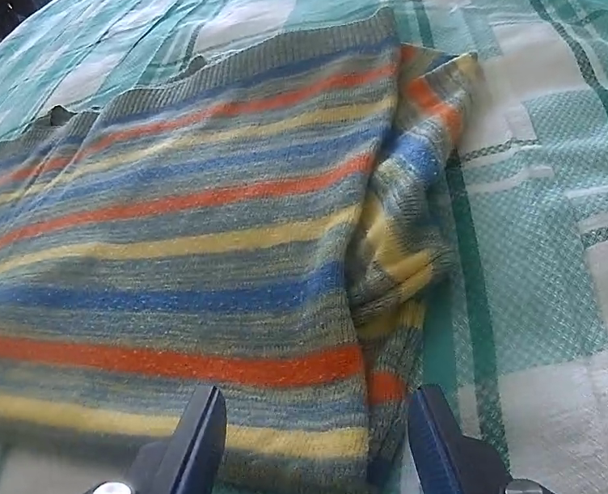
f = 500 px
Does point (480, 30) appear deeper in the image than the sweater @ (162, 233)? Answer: Yes.
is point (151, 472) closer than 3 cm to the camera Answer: No.
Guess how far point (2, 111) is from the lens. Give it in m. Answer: 0.503 m.
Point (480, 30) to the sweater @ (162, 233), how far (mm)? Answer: 209 mm.
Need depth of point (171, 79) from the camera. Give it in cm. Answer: 33.5 cm.
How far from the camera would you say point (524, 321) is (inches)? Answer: 5.3 in.
